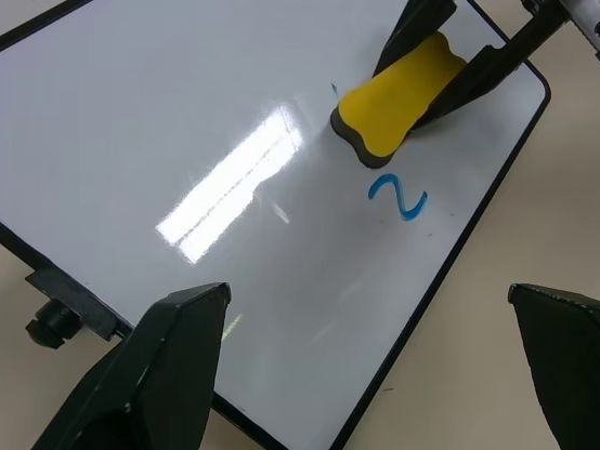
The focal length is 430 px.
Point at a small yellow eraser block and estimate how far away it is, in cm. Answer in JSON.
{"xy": [378, 113], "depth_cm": 19.2}
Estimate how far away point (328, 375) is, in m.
0.180
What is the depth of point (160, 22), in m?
0.187
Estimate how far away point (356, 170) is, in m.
0.210
